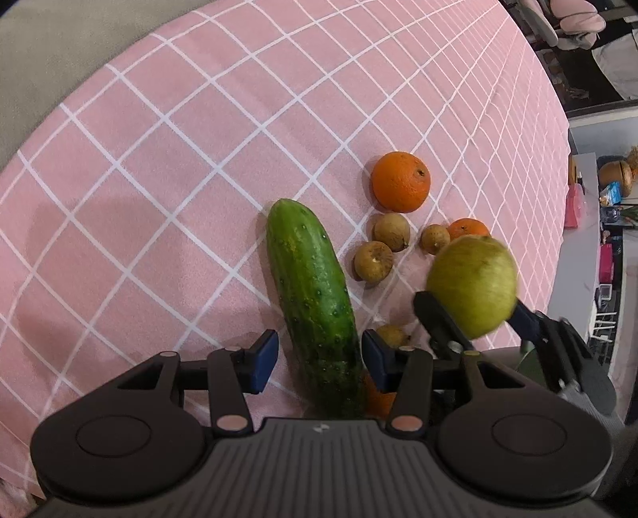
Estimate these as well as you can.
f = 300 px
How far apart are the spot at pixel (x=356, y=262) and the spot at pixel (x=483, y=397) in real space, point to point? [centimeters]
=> 14.1 centimeters
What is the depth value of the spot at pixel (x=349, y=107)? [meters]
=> 0.213 meters
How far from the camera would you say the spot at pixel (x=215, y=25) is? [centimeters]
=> 15.7 centimeters
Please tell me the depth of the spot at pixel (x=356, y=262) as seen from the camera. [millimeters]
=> 200 millimeters
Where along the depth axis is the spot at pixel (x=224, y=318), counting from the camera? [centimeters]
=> 17.0 centimeters
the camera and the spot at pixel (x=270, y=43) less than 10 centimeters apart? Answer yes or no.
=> No
